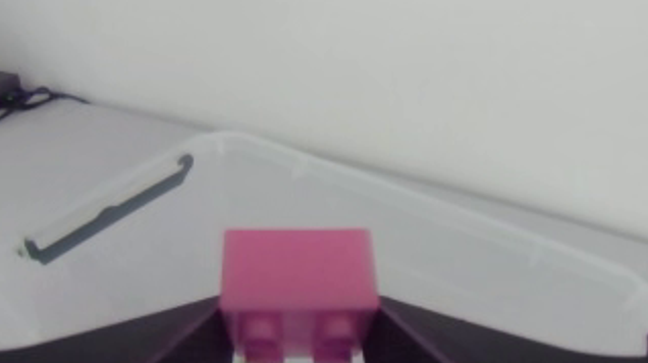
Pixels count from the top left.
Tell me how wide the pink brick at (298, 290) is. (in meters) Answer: Approx. 0.033 meters.
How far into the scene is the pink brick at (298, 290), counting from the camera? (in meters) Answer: Approx. 0.096 meters.
